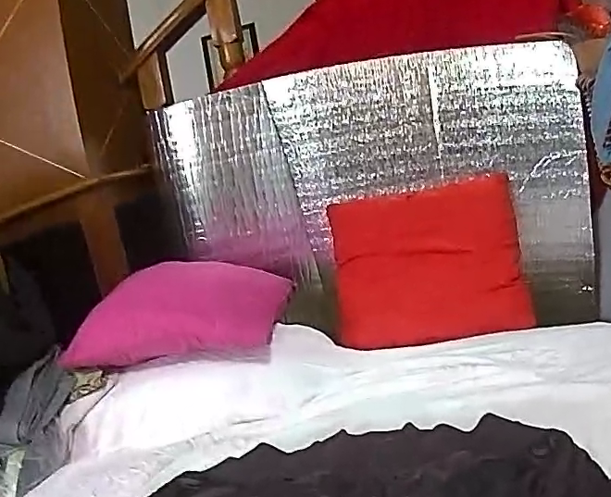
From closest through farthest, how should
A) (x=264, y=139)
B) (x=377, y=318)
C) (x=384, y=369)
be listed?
1. (x=384, y=369)
2. (x=377, y=318)
3. (x=264, y=139)

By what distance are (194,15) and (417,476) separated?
1273mm

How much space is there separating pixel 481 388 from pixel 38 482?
0.768m

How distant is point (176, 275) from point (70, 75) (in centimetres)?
54.8

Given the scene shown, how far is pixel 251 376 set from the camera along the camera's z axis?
37.58 inches

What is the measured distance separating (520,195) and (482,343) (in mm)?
439

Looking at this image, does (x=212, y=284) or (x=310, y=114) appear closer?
(x=212, y=284)

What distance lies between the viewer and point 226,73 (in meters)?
1.391

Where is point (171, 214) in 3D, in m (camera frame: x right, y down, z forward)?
(-0.338, -0.098, 1.429)

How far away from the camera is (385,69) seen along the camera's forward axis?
1.264 metres

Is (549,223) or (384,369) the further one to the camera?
(549,223)

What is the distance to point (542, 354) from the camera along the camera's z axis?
2.942 feet

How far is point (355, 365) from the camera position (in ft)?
3.281

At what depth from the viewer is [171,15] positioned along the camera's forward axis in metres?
1.372

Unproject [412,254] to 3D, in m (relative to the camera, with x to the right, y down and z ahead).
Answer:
(0.227, 0.009, 1.211)

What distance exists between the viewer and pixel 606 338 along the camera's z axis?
0.901 meters

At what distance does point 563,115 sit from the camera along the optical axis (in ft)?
3.836

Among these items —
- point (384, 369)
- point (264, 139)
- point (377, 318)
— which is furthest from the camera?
point (264, 139)

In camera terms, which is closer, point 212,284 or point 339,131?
point 212,284

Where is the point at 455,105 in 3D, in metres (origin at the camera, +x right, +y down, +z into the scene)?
(0.327, -0.341, 1.246)

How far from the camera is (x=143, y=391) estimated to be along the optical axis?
0.968m

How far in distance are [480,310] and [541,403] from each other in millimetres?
394

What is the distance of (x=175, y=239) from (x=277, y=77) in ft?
1.560
